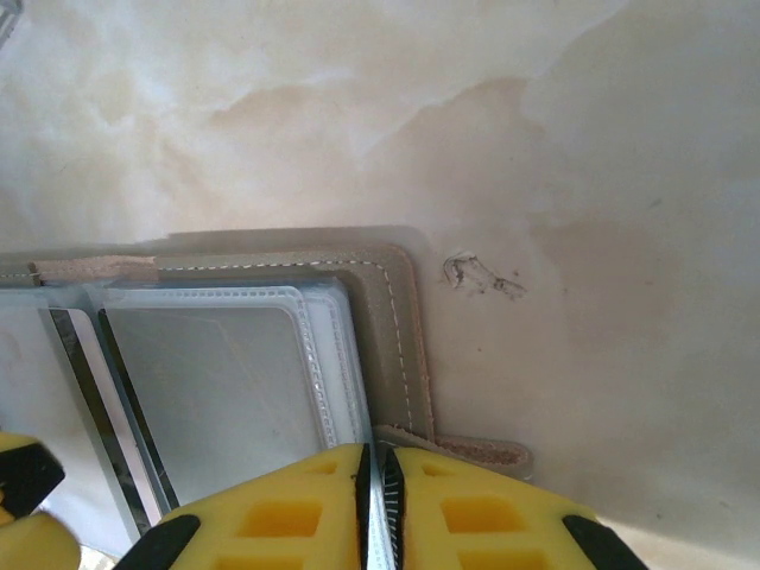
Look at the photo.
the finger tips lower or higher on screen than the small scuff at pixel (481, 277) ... lower
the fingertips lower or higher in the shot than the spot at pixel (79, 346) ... lower
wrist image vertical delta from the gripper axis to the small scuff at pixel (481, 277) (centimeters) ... up by 4
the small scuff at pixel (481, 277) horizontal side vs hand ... right
